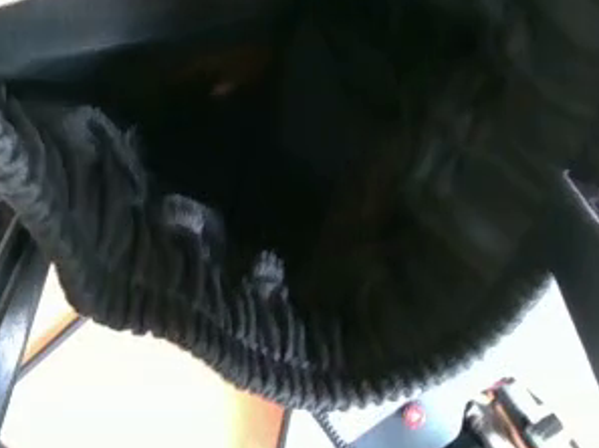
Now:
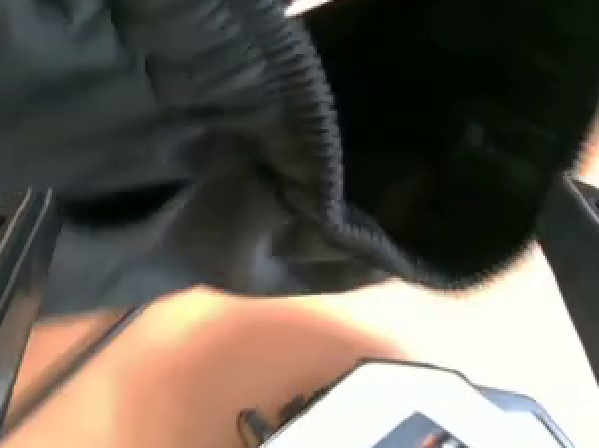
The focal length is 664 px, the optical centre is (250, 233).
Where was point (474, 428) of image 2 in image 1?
[547, 374]
